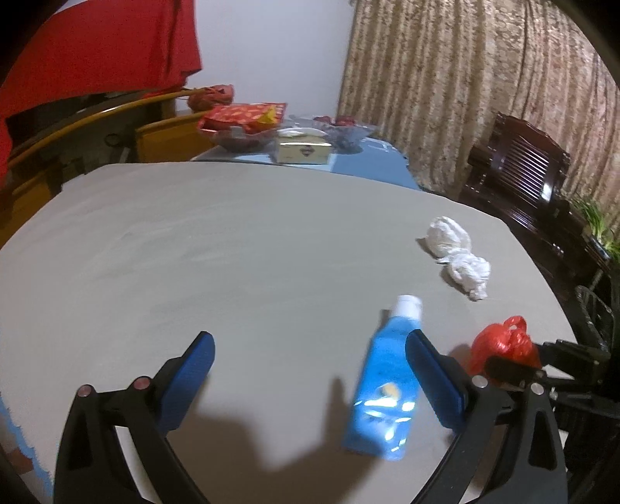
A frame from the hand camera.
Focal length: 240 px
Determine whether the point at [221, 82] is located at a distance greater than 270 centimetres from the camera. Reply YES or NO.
NO

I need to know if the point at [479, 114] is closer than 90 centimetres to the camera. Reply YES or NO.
NO

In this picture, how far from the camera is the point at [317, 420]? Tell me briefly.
About 13.6 centimetres.

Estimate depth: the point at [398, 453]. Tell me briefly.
11.5 centimetres or so.

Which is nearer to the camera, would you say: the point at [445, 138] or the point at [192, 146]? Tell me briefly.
Closer: the point at [192, 146]

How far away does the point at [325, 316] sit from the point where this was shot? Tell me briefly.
Roughly 20.6 centimetres.

